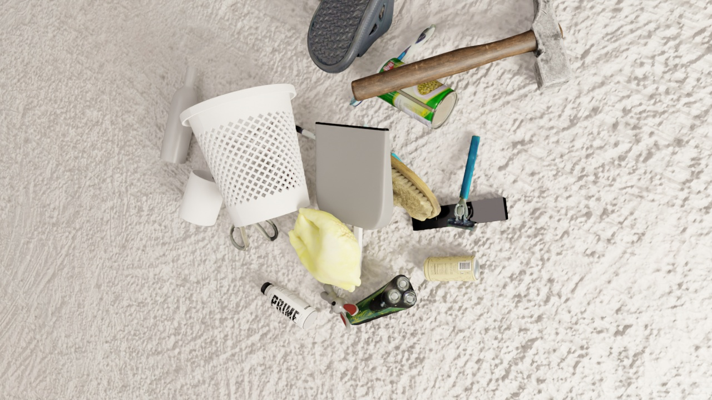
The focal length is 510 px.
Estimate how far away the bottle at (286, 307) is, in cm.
93.2
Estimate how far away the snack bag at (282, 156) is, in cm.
95.1
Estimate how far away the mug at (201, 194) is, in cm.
101.6
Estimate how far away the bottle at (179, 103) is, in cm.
103.9
